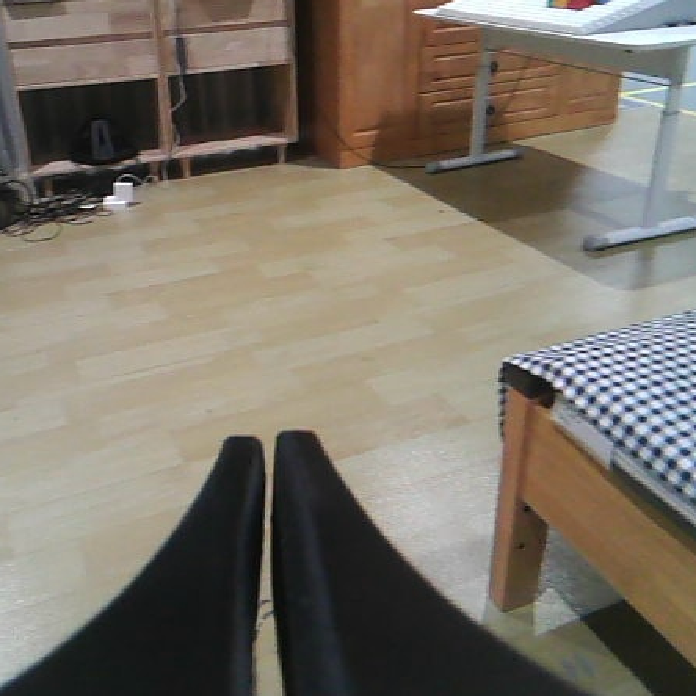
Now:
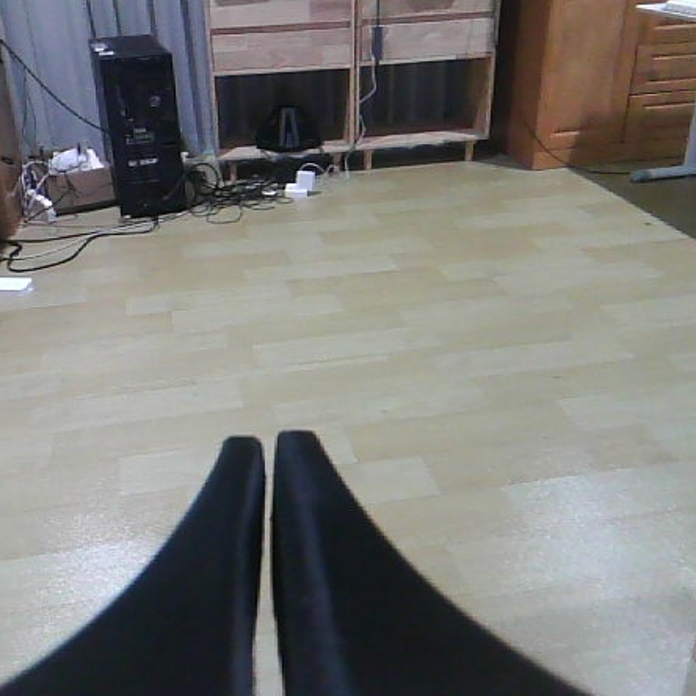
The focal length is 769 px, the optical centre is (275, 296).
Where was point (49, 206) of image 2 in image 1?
out of view
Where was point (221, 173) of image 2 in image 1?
[36, 189]
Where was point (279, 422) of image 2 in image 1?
[103, 435]
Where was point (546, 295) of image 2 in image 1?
[355, 284]
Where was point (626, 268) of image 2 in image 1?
[424, 253]
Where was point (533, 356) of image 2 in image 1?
[345, 342]
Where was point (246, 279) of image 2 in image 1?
[67, 296]
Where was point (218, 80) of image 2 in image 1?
[22, 95]
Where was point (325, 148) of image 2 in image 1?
[141, 158]
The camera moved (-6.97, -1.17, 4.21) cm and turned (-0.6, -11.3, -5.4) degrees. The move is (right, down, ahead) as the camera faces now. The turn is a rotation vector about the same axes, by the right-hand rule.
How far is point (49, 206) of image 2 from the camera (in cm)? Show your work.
Same point in image 1: out of view, so can't triangulate
Estimated depth ≈ 286.3 cm
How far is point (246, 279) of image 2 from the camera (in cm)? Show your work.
Same point in image 1: (67, 296)
Lens distortion: small
With the camera's turn undone = (67, 296) rotated by (0.6, 11.3, 5.4) degrees = (224, 276)
Parallax in x = 224 - 246 = -22 px
Pixels from centre = 224 - 275 = -51 px
Depth = (focal length · move right - pixels from centre · move ahead) / parallax = (769 · (-6.97) - (-51) · 4.21) / (-22) = (-5359.93 - (-214.71)) / (-22) = -5145.22 / (-22) = 233.9 cm
